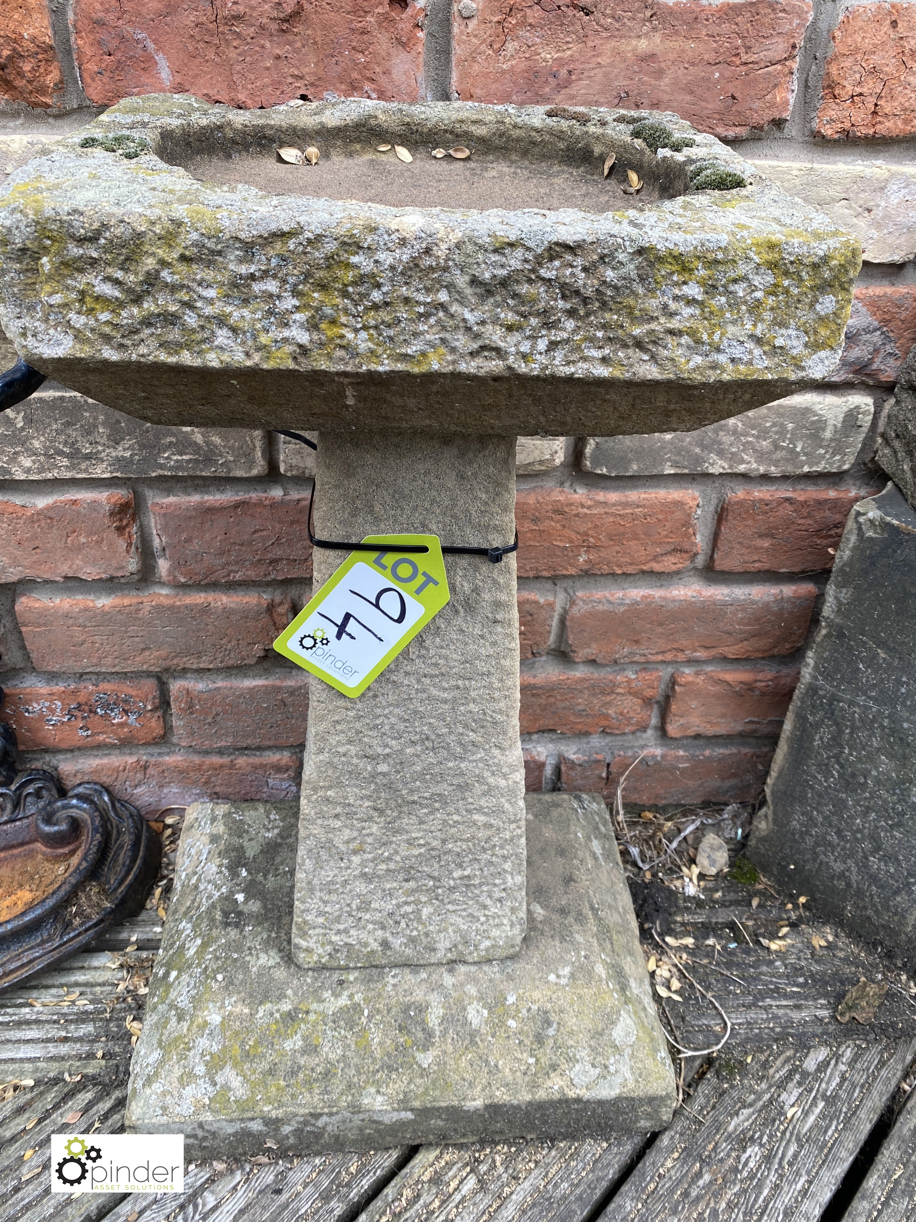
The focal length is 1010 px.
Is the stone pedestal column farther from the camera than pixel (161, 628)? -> no
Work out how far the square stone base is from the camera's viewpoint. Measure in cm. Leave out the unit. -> 76.1
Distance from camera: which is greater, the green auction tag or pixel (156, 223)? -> green auction tag
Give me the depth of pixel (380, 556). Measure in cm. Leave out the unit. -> 65.5
